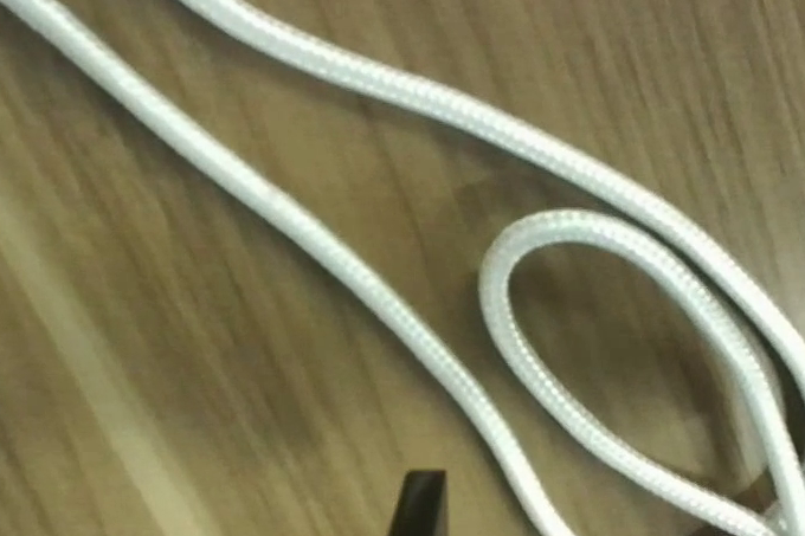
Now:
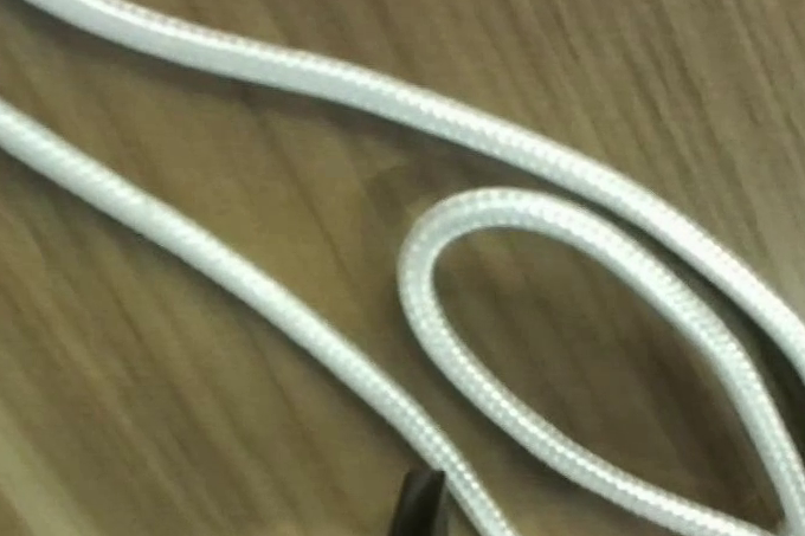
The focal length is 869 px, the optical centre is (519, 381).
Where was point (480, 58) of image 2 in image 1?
[565, 97]
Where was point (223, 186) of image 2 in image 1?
[334, 182]
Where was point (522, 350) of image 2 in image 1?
[571, 346]
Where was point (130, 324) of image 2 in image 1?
[238, 294]
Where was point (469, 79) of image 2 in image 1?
[554, 113]
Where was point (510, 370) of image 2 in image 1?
[559, 362]
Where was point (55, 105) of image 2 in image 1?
[198, 99]
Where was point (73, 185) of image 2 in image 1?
[208, 170]
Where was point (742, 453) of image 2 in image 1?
[744, 448]
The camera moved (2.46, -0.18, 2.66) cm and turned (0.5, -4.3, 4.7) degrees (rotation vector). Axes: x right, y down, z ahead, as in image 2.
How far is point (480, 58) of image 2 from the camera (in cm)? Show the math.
In image 1: (565, 97)
Lens distortion: small
Corrected for the turn = (565, 97) rotated by (-0.5, 4.3, -4.7) degrees = (607, 98)
Shift in x = 607 - 480 = 127 px
Pixels from centre = 607 - 519 = 88 px
Depth = (focal length × move right - pixels from centre × move ahead) / shift = (869 × 2.46 - 88 × 2.66) / 127 = (2137.74 - 234.08) / 127 = 1903.66 / 127 = 15.0 cm
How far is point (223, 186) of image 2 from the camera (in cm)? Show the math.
In image 1: (334, 182)
Lens distortion: small
Corrected for the turn = (334, 182) rotated by (-0.5, 4.3, -4.7) degrees = (386, 206)
Shift in x = 386 - 223 = 163 px
Pixels from centre = 386 - 519 = -133 px
Depth = (focal length × move right - pixels from centre × move ahead) / shift = (869 × 2.46 - (-133) × 2.66) / 163 = (2137.74 - (-353.78)) / 163 = 2491.52 / 163 = 15.3 cm
